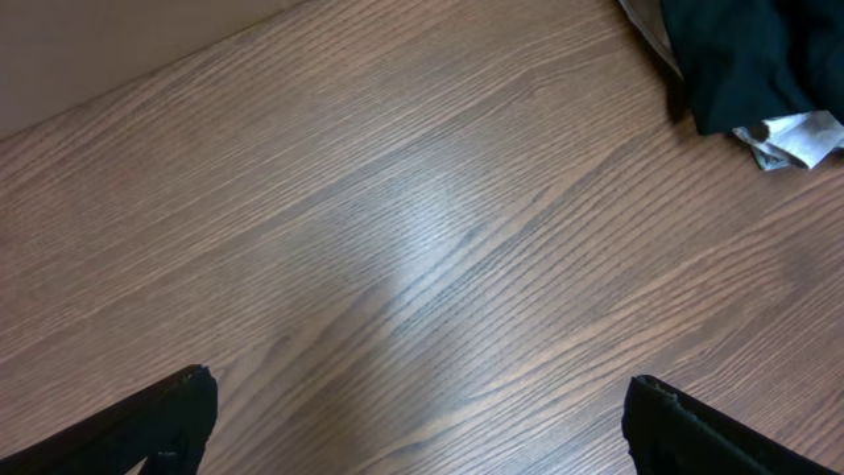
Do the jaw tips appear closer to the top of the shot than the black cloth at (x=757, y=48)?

No.

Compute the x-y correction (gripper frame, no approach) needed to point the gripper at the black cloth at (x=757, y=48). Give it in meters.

Right: 0.257 m and up: 0.060 m.

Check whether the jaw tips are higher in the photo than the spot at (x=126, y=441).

Yes.

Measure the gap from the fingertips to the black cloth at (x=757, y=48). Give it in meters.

0.390 m.

